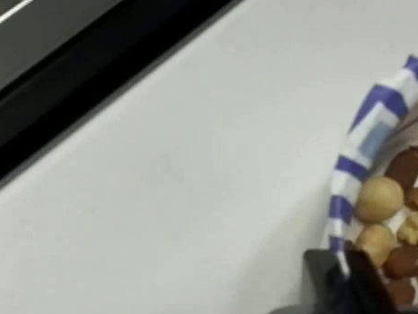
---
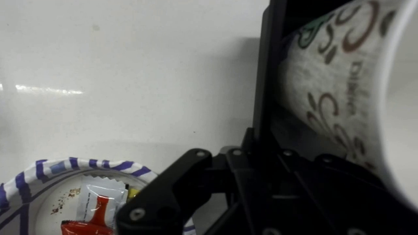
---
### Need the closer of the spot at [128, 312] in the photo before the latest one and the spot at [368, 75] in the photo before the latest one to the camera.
The spot at [128, 312] in the photo before the latest one.

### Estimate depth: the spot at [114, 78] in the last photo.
About 18.4 cm.

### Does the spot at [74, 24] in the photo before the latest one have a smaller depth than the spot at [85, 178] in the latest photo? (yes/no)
No.

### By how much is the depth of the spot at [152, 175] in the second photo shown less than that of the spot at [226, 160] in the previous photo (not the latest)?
3.6 cm.

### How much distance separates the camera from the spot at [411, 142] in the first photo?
About 20.6 cm.

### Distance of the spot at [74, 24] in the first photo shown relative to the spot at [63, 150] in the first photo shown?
About 6.2 cm.

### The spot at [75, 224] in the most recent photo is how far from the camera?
About 18.1 cm.

